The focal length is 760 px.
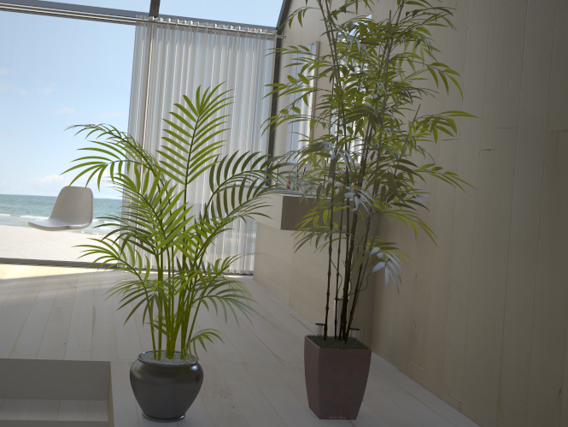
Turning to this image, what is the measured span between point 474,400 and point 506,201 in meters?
0.78

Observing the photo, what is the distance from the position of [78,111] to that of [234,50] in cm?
1049

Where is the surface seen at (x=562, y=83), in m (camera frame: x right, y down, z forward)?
(0.91, -0.43, 2.52)

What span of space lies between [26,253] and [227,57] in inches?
435

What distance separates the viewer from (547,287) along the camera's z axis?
2553 mm

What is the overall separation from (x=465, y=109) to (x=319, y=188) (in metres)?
0.80

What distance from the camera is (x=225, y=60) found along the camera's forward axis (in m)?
6.26

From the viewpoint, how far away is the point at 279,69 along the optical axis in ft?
21.2

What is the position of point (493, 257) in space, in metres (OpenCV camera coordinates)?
(0.78, 0.16, 2.89)

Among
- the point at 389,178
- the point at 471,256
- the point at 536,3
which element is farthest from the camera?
the point at 471,256

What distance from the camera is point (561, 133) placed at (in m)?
2.51

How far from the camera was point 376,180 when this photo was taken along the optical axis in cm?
273

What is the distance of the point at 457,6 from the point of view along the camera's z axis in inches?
129

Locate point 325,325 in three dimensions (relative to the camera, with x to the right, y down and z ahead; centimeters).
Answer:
(15, 41, 286)

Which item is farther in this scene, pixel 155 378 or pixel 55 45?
pixel 55 45

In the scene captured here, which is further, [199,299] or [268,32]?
[268,32]

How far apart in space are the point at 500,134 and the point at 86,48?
14345mm

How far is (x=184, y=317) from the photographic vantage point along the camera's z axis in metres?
2.66

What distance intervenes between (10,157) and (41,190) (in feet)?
3.11

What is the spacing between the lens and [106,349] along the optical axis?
3.56m

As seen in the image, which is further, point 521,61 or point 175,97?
point 175,97

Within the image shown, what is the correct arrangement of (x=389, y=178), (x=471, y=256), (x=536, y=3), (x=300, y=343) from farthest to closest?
(x=300, y=343)
(x=471, y=256)
(x=536, y=3)
(x=389, y=178)

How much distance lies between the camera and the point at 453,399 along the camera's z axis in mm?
3144
